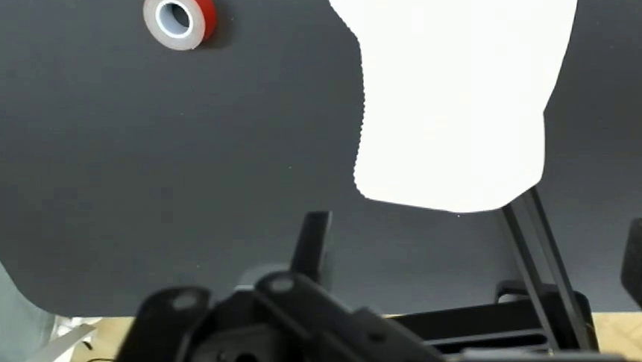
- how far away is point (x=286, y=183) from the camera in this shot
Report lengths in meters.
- approx. 0.542 m
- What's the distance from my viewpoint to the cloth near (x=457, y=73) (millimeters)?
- approx. 217 mm
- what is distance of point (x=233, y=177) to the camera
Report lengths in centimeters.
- approx. 55.3 cm
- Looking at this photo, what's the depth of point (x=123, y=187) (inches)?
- approx. 23.3 in
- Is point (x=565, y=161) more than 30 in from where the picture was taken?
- no
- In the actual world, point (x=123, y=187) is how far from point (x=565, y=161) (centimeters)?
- approx. 43.8 cm
